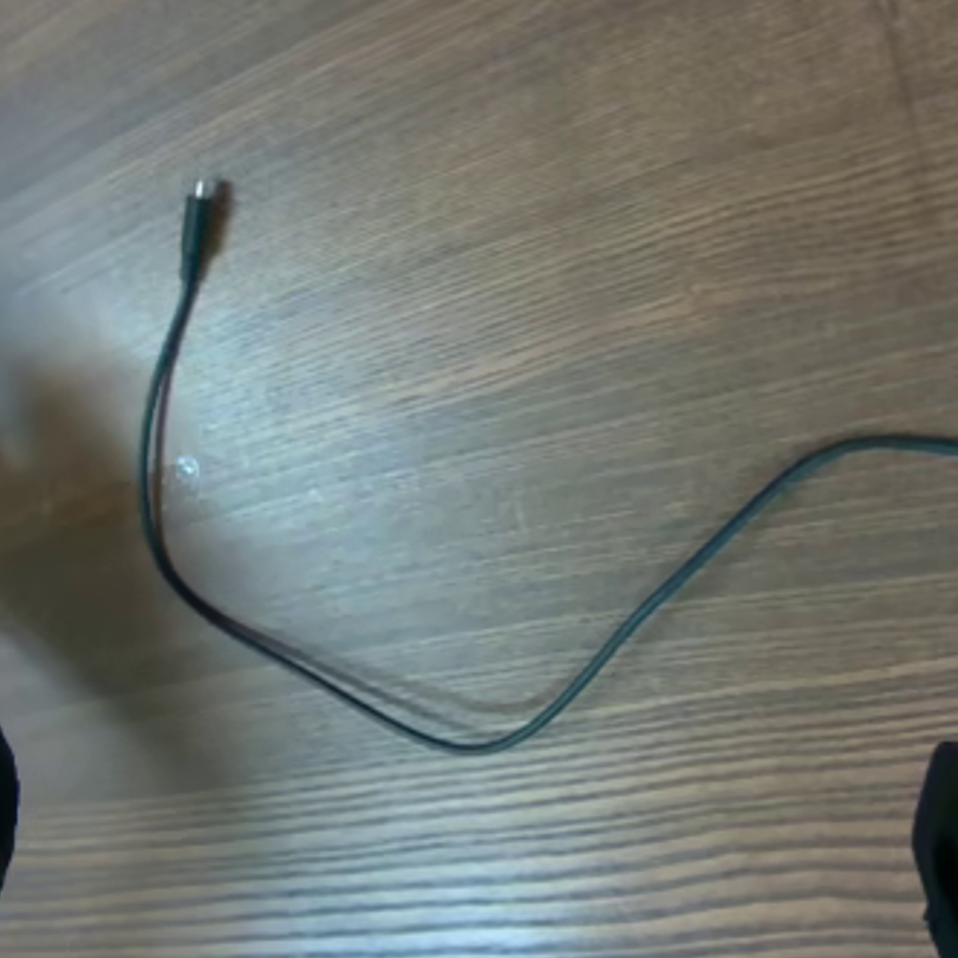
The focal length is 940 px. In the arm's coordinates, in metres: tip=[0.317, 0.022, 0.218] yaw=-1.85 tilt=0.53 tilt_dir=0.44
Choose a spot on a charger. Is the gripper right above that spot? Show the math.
Charger: pixel (477, 748)
Going straight down, the gripper lands at: (721, 529)
Gap right in the image ~ -0.086 m
Gap up in the image ~ -0.087 m
Image right, in the arm's axes = (cos(yaw), sin(yaw)) = (cos(-1.85), sin(-1.85)) = (-0.276, -0.961)
Image up, in the arm's axes = (-sin(yaw), cos(yaw)) = (0.961, -0.276)
Move = gap right * image right + gap up * image up = -0.086 * (-0.276, -0.961) + (-0.087) * (0.961, -0.276) = (-0.060, 0.107) m
Goal = tip + move = (0.317, 0.022) + (-0.060, 0.107) = (0.257, 0.129) m
Distance to move = sqrt((-0.060)**2 + 0.107**2) = 0.123 m
Lined up (within 0.02 m)? 0.123 >= 0.02, so no
